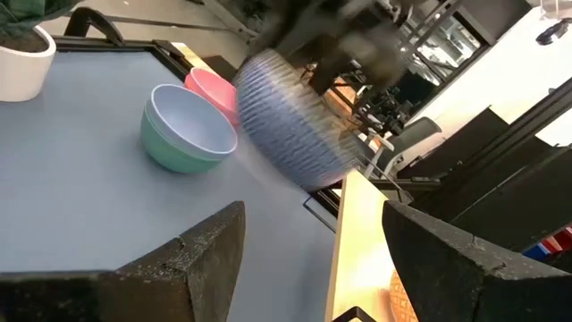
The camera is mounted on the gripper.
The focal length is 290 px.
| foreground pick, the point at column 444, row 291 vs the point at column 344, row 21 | point at column 444, row 291 |
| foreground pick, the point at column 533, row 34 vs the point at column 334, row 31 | point at column 334, row 31 |
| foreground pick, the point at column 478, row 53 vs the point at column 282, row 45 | point at column 282, row 45 |
